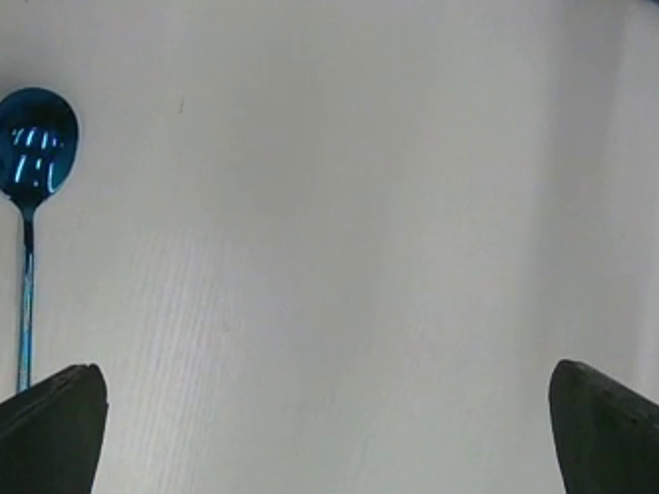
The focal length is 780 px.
Question: The surface at (654, 245) is how far from the camera? Tell me briefly.
Answer: Maybe 23.6 in.

Question: What is the distance between the camera and the surface at (14, 409)? Tell me briefly.
Answer: Approximately 4.4 in.

Question: From the surface at (654, 245), how far is the surface at (14, 409)? Tell me briefly.
Answer: approx 22.5 in

Question: Please tell me the depth of the surface at (340, 189) as seen from the camera. Tell me briefly.
Answer: Maybe 17.4 in.

Question: Which of the surface at (354, 421) and the surface at (38, 489) is at the front, depth-wise? Tell me briefly.
Answer: The surface at (38, 489), it seems.

Question: The surface at (264, 264) — depth? Tell me briefly.
Answer: 16.5 in from the camera.

